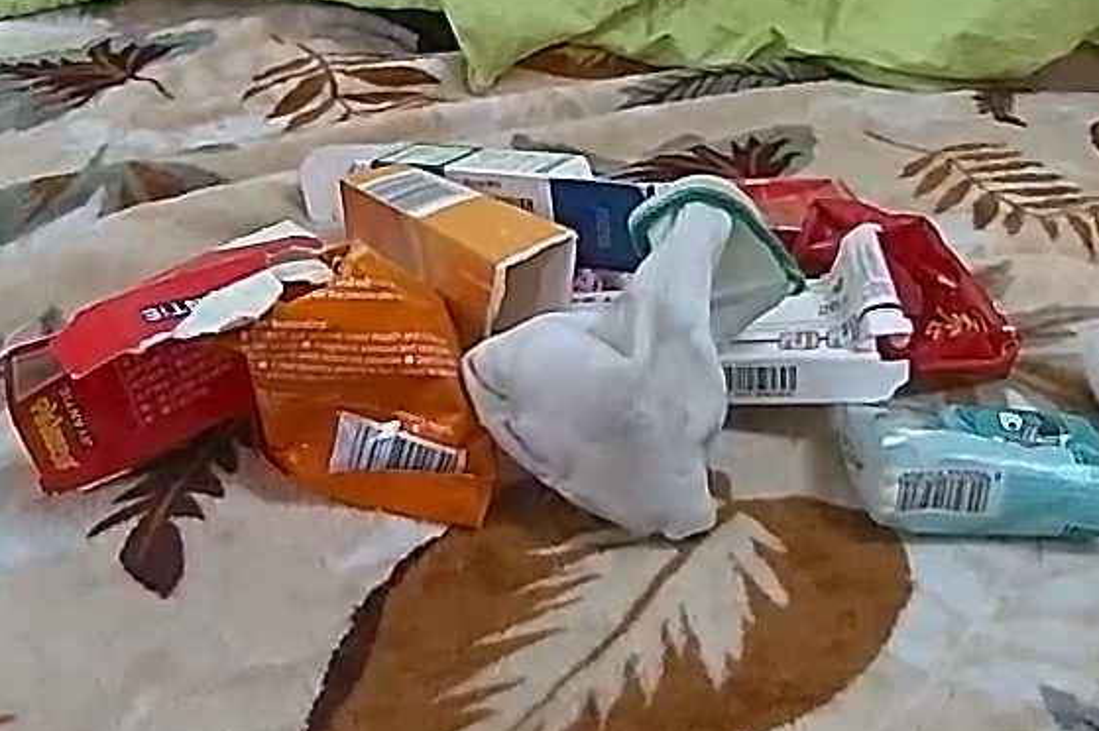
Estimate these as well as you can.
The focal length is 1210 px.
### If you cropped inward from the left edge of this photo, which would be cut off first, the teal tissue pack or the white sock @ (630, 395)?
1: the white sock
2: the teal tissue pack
1: the white sock

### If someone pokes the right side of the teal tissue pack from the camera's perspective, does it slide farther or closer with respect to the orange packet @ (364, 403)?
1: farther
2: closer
2: closer

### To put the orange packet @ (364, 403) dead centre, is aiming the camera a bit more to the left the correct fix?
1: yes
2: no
1: yes

